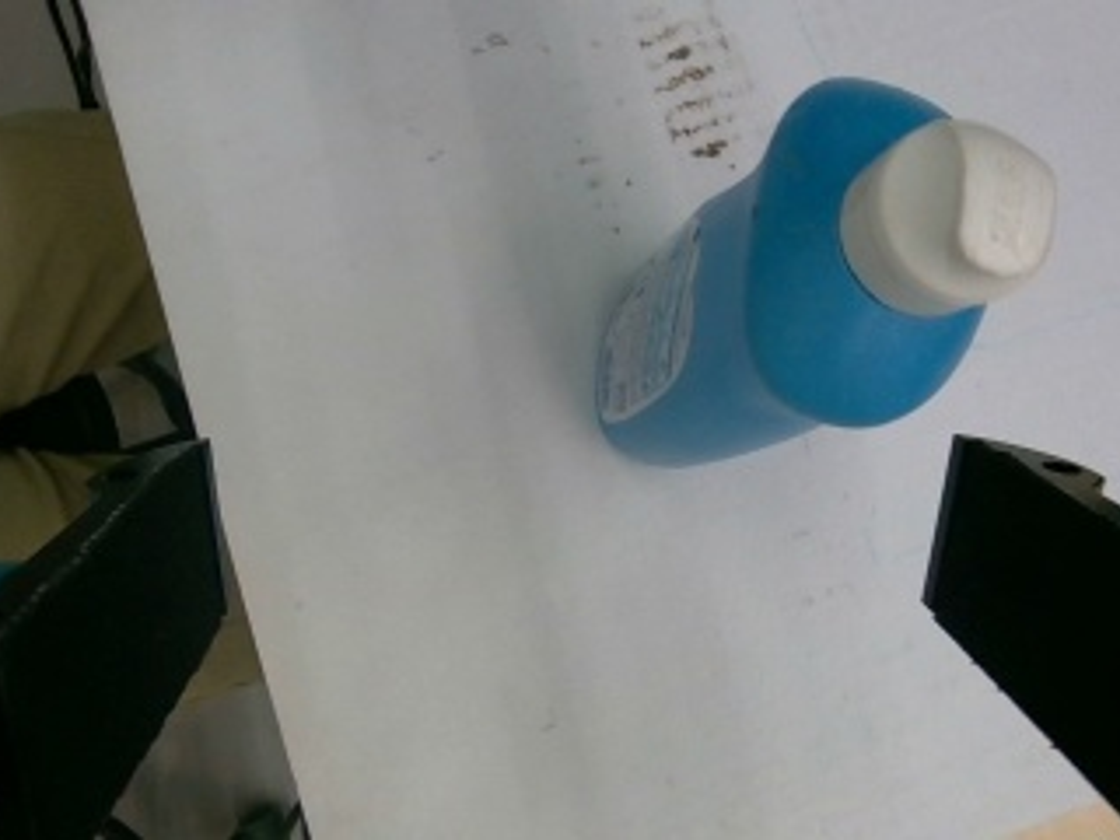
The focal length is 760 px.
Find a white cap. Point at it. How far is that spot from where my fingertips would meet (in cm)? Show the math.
Where the fingertips would meet: at (551, 478), depth ≈ 11.2 cm
White cap: at (950, 201), depth ≈ 12.1 cm
Ahead = object depth − fingertip depth = 12.1 − 11.2 = 0.9 cm
Right of the fingertips ≈ 6.5 cm
Down from the fingertips ≈ -4.4 cm
Straight-line distance = √(ahead² + right² + down²) = √(0.9² + 6.5² + (-4.4)²) = 7.9 cm
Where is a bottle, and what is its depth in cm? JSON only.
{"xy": [796, 323], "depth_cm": 15.0}
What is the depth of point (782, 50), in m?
0.33
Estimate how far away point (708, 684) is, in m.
0.30
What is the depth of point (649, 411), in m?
0.24
